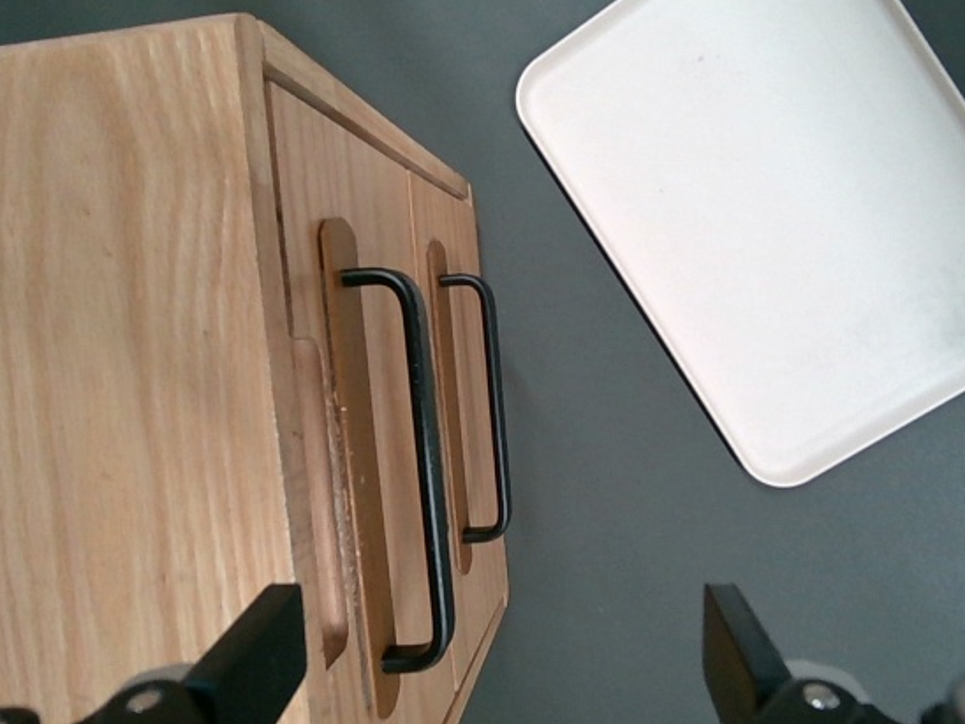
- fingertip-to-tray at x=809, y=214 distance (centimeters): 44
